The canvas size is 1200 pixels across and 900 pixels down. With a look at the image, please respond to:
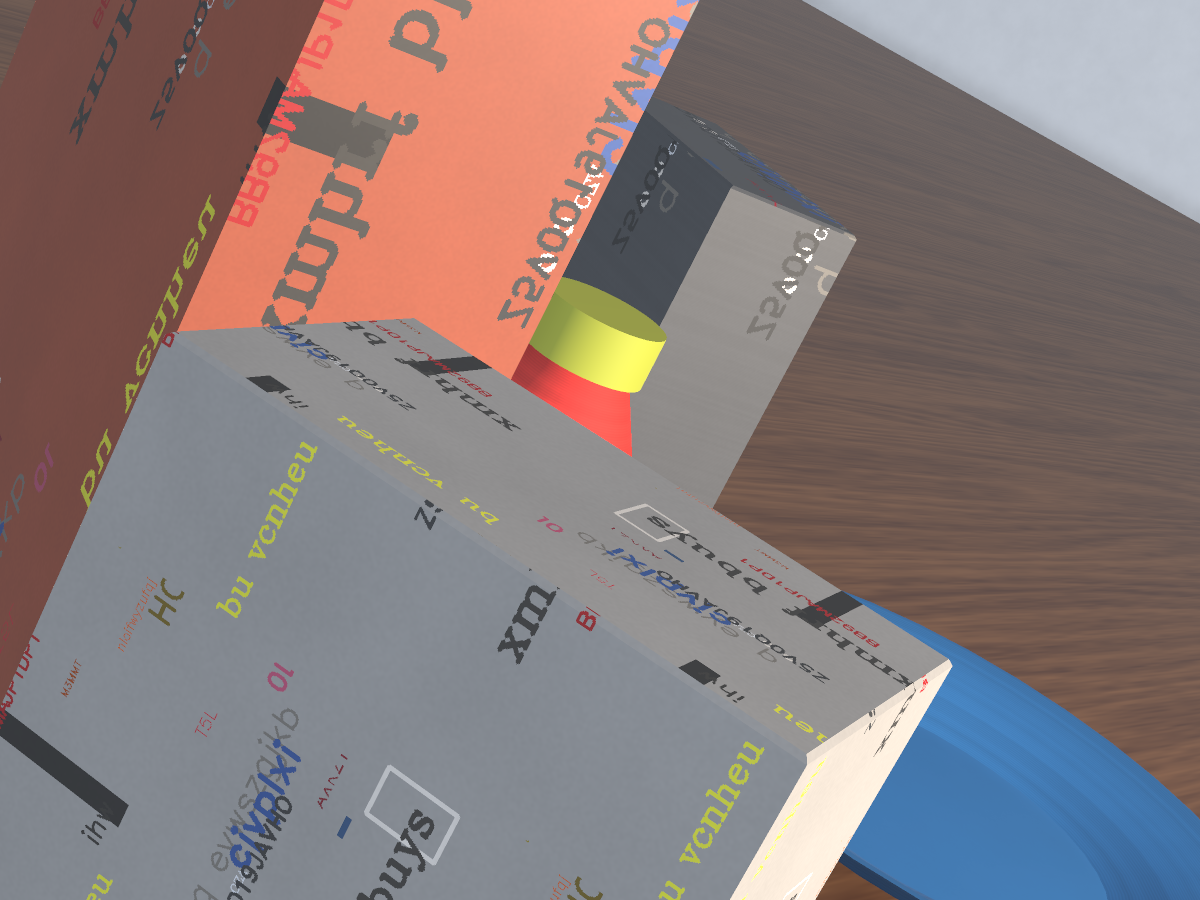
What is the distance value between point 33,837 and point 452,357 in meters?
0.09

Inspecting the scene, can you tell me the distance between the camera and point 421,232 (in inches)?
14.16

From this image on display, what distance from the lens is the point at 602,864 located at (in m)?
0.25

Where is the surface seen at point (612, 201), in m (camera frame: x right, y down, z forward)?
(0.003, -0.067, 0.578)

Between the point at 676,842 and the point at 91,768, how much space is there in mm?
82

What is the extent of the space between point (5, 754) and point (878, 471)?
2.710ft

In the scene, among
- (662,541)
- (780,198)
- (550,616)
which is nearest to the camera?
(550,616)

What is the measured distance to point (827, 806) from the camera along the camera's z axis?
269 millimetres

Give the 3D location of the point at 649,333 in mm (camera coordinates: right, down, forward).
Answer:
(11, -26, 478)

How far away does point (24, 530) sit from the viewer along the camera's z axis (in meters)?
0.39

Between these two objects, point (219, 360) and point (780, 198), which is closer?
point (219, 360)

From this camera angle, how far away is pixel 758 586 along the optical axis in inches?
11.24

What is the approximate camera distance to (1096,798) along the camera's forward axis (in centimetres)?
74.5

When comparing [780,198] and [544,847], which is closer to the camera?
[544,847]

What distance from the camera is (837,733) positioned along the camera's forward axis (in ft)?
0.82

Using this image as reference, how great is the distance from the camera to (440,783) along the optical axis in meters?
0.26

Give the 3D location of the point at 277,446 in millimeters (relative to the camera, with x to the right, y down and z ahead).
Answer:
(-40, 0, 264)

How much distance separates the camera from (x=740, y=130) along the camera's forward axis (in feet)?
6.76

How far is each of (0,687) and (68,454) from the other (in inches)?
1.68

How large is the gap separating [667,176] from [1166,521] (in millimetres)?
827

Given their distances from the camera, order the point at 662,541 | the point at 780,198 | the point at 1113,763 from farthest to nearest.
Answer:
the point at 1113,763, the point at 780,198, the point at 662,541

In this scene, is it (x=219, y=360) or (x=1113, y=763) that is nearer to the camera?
(x=219, y=360)

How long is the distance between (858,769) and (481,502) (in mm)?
59
